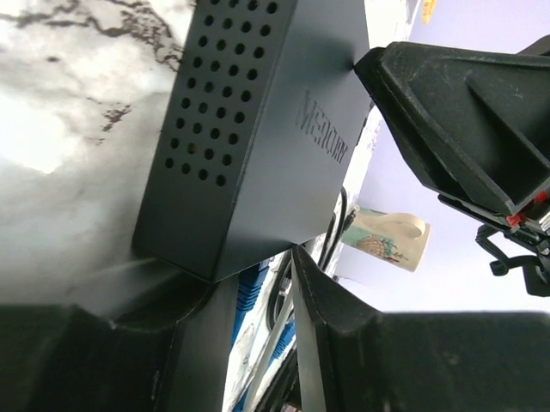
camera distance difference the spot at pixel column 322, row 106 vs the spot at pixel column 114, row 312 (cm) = 2.9
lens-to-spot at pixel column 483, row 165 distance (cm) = 13.5
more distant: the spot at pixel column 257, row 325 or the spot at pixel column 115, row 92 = spot at pixel column 257, row 325
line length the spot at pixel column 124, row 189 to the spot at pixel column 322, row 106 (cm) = 7.2
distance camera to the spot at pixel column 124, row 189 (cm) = 7.8
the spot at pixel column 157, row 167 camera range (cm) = 8.3
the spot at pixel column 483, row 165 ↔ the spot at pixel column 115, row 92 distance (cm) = 13.5
